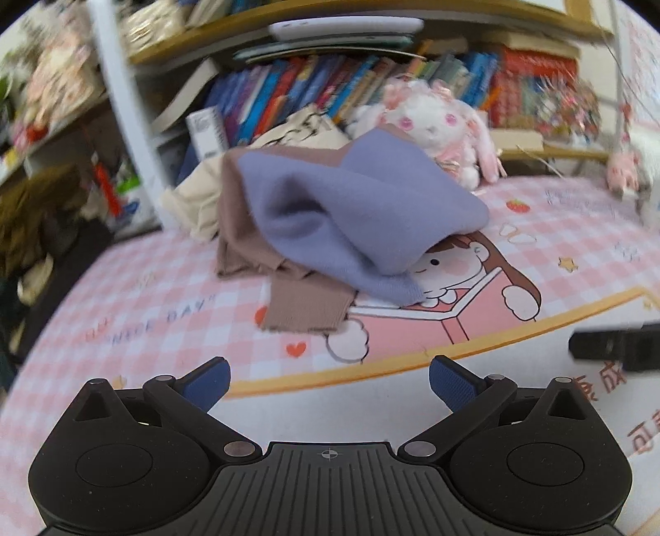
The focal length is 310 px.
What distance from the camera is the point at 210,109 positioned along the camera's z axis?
401mm

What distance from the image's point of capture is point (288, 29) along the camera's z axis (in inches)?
12.12

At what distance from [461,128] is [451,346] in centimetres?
30.1

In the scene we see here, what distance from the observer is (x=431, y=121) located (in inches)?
13.62

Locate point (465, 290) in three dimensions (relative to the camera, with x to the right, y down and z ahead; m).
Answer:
(0.123, 0.005, 0.265)

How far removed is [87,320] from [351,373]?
37.9 cm

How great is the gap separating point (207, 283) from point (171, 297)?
4.9cm

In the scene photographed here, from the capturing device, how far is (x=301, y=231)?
0.943 feet

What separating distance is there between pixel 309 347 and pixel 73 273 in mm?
501

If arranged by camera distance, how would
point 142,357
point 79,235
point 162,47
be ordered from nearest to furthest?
point 142,357
point 162,47
point 79,235

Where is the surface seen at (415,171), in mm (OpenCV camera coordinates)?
(95, -129, 325)

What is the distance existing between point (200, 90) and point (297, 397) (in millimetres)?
488

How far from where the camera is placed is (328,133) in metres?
0.442

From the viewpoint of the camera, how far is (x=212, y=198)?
0.439m

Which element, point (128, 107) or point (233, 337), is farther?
point (128, 107)

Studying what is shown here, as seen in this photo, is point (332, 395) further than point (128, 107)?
No

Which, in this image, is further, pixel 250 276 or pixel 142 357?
pixel 250 276

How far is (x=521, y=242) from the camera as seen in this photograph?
0.999 feet

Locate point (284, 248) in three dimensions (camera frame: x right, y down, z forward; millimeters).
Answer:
(-47, -36, 302)

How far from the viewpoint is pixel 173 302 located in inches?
12.97

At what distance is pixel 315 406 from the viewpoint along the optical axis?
0.669 feet

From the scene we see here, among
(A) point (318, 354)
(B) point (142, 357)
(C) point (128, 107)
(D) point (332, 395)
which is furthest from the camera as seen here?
(C) point (128, 107)

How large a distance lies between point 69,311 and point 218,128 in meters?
0.390
